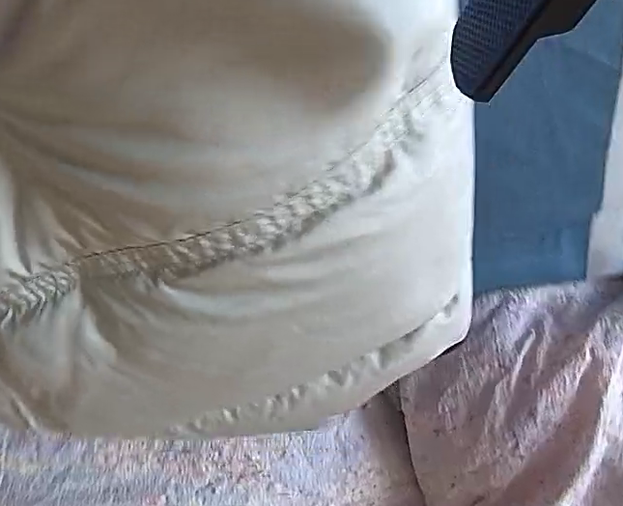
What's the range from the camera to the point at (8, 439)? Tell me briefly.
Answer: About 34.6 cm from the camera.
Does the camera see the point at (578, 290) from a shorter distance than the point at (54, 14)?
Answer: nope
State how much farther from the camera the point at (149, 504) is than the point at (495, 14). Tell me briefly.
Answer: Approximately 23.6 cm.
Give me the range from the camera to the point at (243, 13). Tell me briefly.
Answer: Somewhere near 9.9 cm.
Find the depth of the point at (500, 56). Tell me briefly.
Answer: 9.6 cm or so.
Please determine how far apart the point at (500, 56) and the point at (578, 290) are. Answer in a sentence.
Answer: It's about 30.6 cm.
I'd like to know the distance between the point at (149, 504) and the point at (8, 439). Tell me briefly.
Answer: Around 10.9 cm.
